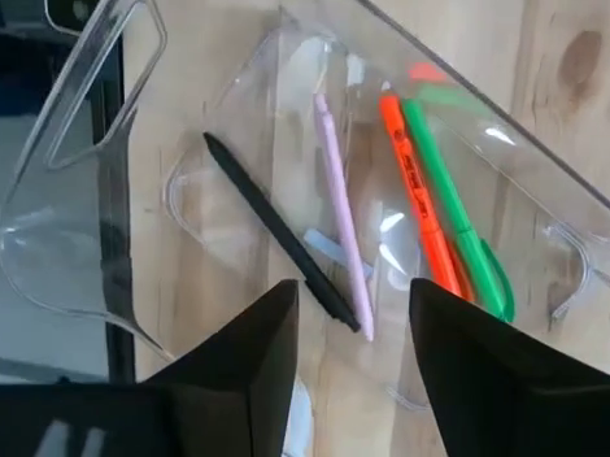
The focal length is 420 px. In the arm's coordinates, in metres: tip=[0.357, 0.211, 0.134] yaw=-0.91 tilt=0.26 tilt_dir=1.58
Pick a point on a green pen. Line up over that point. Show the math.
Green pen: at (471, 251)
Where the gripper would land: (388, 208)
Error right in the image ≈ 0.046 m
Error up in the image ≈ -0.021 m
Image right, in the arm's axes = (cos(yaw), sin(yaw)) = (cos(-0.91), sin(-0.91)) = (0.614, -0.790)
Image up, in the arm's axes = (-sin(yaw), cos(yaw)) = (0.790, 0.614)
Move = error right · image right + error up · image up = 0.046 · (0.614, -0.790) + (-0.021) · (0.790, 0.614) = (0.012, -0.049) m
Goal = tip + move = (0.357, 0.211) + (0.012, -0.049) = (0.369, 0.162) m
Distance to move = √(0.012² + (-0.049)²) = 0.050 m
Lined up before the move (within 0.02 m)? 0.050 ≥ 0.02, so no
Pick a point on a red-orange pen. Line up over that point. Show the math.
Red-orange pen: at (434, 242)
Where the gripper would land: (388, 208)
Error right in the image ≈ 0.026 m
Error up in the image ≈ -0.017 m
Image right, in the arm's axes = (cos(yaw), sin(yaw)) = (cos(-0.91), sin(-0.91)) = (0.614, -0.790)
Image up, in the arm's axes = (-sin(yaw), cos(yaw)) = (0.790, 0.614)
Move = error right · image right + error up · image up = 0.026 · (0.614, -0.790) + (-0.017) · (0.790, 0.614) = (0.003, -0.031) m
Goal = tip + move = (0.357, 0.211) + (0.003, -0.031) = (0.360, 0.180) m
Distance to move = √(0.003² + (-0.031)²) = 0.031 m
Lined up before the move (within 0.02 m)? 0.031 ≥ 0.02, so no
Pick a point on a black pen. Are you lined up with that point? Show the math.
Black pen: at (318, 282)
Where the gripper would land: (388, 208)
Error right in the image ≈ -0.040 m
Error up in the image ≈ -0.046 m
Image right, in the arm's axes = (cos(yaw), sin(yaw)) = (cos(-0.91), sin(-0.91)) = (0.614, -0.790)
Image up, in the arm's axes = (-sin(yaw), cos(yaw)) = (0.790, 0.614)
Move = error right · image right + error up · image up = -0.040 · (0.614, -0.790) + (-0.046) · (0.790, 0.614) = (-0.061, 0.003) m
Goal = tip + move = (0.357, 0.211) + (-0.061, 0.003) = (0.296, 0.214) m
Distance to move = √((-0.061)² + 0.003²) = 0.061 m
Lined up (within 0.02 m)? 0.061 ≥ 0.02, so no
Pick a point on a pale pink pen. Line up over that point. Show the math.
Pale pink pen: at (327, 133)
Where the gripper would land: (388, 208)
Error right in the image ≈ -0.035 m
Error up in the image ≈ 0.043 m
Image right, in the arm's axes = (cos(yaw), sin(yaw)) = (cos(-0.91), sin(-0.91)) = (0.614, -0.790)
Image up, in the arm's axes = (-sin(yaw), cos(yaw)) = (0.790, 0.614)
Move = error right · image right + error up · image up = -0.035 · (0.614, -0.790) + 0.043 · (0.790, 0.614) = (0.012, 0.054) m
Goal = tip + move = (0.357, 0.211) + (0.012, 0.054) = (0.369, 0.265) m
Distance to move = √(0.012² + 0.054²) = 0.055 m
Lined up before the move (within 0.02 m)? 0.055 ≥ 0.02, so no
